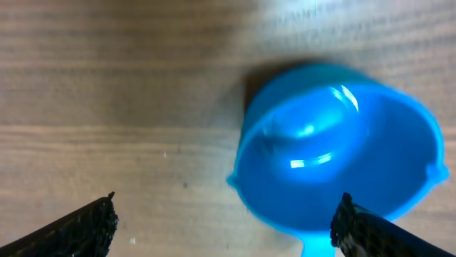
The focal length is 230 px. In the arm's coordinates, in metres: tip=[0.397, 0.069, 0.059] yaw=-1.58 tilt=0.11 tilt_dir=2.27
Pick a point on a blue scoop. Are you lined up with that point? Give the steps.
Blue scoop: pixel (339, 135)
Going straight down, the gripper lands at: (229, 183)
Error right in the image: about 0.062 m
Error up in the image: about 0.005 m
Image right, in the arm's axes = (cos(yaw), sin(yaw)) = (cos(-1.58), sin(-1.58)) = (-0.009, -1.000)
Image up, in the arm's axes = (-sin(yaw), cos(yaw)) = (1.000, -0.009)
Move = error right * image right + error up * image up = 0.062 * (-0.009, -1.000) + 0.005 * (1.000, -0.009) = (0.004, -0.062) m
Target = tip + move = (0.397, 0.069) + (0.004, -0.062) = (0.401, 0.007) m
Distance to move = sqrt(0.004^2 + (-0.062)^2) = 0.062 m
Lined up (within 0.02 m)? 0.062 >= 0.02, so no
